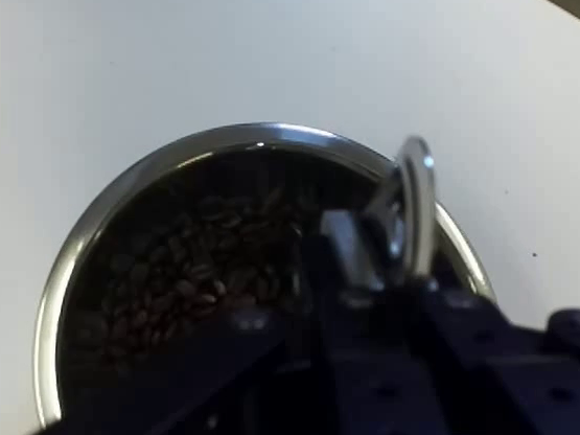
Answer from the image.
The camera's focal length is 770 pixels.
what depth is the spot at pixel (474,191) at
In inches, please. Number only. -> 17.4
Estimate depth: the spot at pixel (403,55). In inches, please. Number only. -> 17.6
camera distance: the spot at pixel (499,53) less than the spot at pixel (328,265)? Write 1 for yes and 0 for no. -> 0
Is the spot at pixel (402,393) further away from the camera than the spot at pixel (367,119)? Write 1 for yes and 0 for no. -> 0
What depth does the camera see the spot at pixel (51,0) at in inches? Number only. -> 16.4
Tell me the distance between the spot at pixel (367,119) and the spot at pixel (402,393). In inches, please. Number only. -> 13.7
